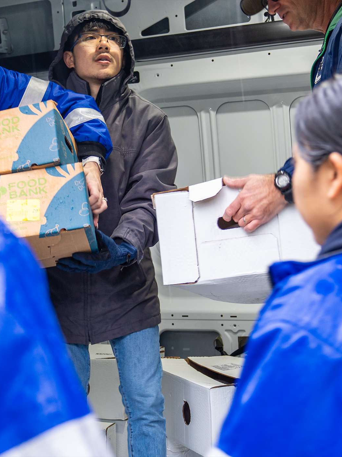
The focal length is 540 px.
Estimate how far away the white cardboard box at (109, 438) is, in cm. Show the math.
Edge pixels: (99, 421), (115, 455)
Actual span ≈ 18.7 cm
Span in the image = √((115 − 99)² + (455 − 421)²) = 38 px
Depth = focal length × actual span / span in the image = 540 × 18.7 / 38 = 265.7 cm
